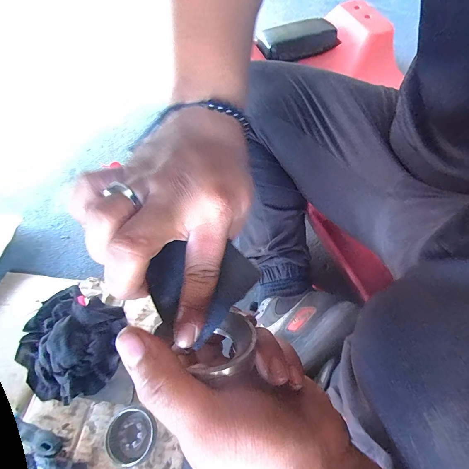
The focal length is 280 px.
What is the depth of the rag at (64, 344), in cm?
49.4
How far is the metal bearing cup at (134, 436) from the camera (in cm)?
42.6
